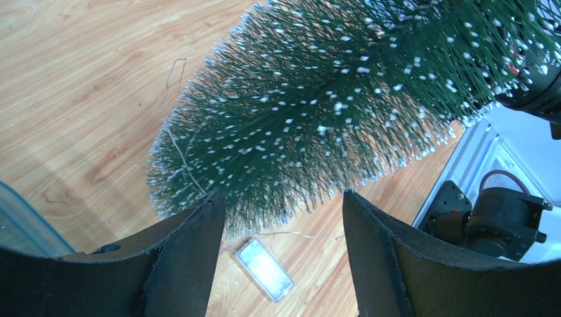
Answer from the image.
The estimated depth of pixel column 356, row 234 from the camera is 12 centimetres.
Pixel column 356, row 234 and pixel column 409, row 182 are 41 centimetres apart.
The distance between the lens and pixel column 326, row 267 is 39 centimetres.
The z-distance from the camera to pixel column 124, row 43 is 36 centimetres.
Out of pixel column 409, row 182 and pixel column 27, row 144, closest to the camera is pixel column 27, row 144.
